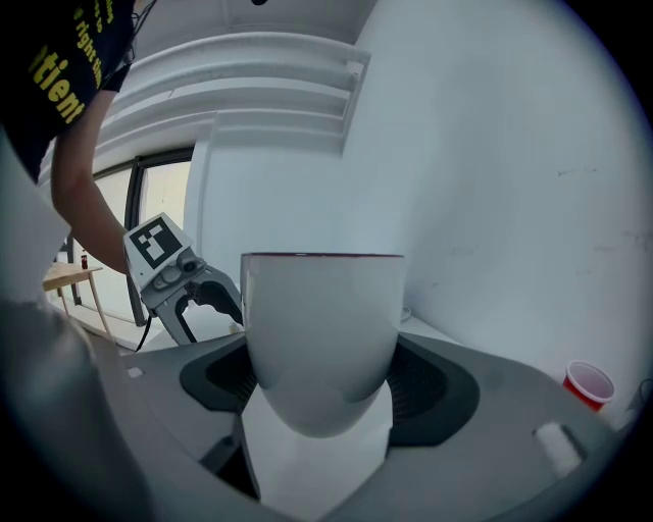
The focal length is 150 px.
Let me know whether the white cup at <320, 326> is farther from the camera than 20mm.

yes

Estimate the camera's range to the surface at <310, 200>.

approximately 993mm

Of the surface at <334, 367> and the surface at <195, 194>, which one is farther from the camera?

the surface at <195, 194>

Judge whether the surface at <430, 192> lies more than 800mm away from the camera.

no

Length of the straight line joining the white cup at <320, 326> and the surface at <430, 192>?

approximately 444mm

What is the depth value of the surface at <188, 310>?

approximately 323mm

